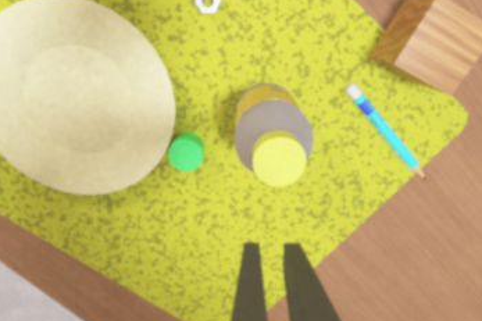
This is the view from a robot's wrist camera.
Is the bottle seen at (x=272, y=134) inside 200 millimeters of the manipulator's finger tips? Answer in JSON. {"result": true}
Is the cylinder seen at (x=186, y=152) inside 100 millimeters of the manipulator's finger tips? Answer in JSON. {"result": false}
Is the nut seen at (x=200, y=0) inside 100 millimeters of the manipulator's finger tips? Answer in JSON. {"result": false}
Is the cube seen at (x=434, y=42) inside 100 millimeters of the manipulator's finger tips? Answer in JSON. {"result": false}
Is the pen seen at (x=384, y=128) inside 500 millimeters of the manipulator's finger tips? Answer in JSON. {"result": true}
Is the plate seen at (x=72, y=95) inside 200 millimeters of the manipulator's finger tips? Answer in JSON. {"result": false}
